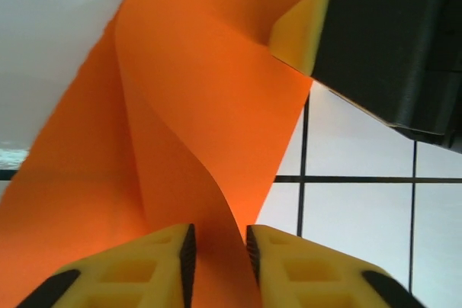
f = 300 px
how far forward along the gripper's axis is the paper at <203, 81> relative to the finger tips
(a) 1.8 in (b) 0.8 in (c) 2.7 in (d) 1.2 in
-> c
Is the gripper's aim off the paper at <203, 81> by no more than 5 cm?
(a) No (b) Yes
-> b
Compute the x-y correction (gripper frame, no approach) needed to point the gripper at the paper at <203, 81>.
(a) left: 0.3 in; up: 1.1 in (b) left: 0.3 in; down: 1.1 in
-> a
